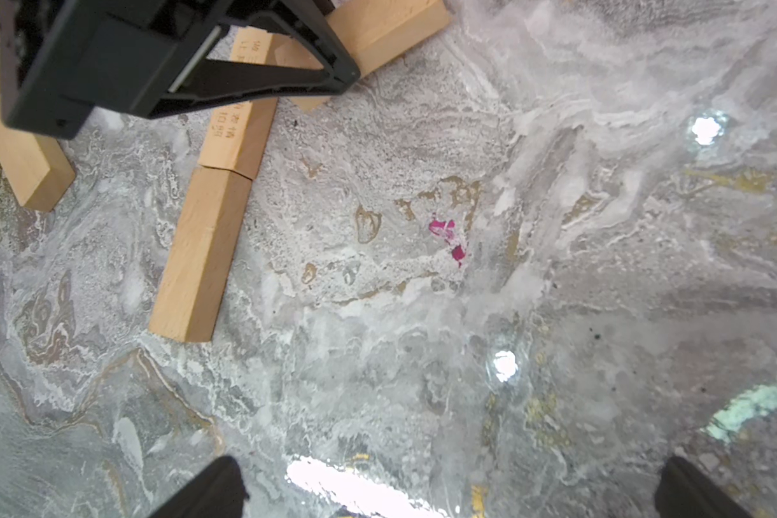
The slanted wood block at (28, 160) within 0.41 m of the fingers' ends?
Yes
